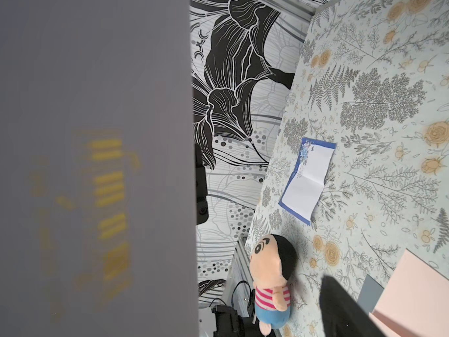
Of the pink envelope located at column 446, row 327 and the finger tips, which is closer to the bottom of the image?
The pink envelope located at column 446, row 327.

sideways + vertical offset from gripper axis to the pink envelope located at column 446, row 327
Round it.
Right by 8 inches, down by 6 inches.

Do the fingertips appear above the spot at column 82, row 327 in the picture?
Yes.

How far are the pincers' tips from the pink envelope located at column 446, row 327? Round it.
Roughly 11 inches.

